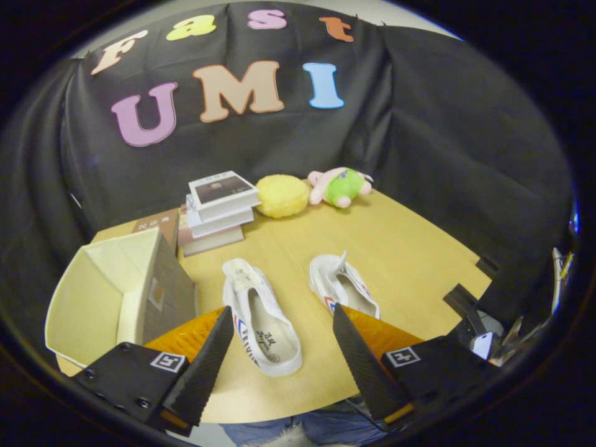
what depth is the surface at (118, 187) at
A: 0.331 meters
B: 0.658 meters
B
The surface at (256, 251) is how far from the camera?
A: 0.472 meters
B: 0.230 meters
A
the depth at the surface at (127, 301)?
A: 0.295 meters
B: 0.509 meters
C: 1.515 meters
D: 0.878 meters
A
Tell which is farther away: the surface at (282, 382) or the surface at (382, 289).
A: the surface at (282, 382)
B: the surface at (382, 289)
B
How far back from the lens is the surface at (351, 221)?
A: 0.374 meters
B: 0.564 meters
B
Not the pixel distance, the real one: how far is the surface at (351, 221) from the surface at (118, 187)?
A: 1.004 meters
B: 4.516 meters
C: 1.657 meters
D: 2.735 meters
A
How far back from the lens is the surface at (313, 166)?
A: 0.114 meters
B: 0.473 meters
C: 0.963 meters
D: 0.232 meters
C
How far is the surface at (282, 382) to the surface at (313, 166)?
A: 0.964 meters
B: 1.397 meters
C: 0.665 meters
A
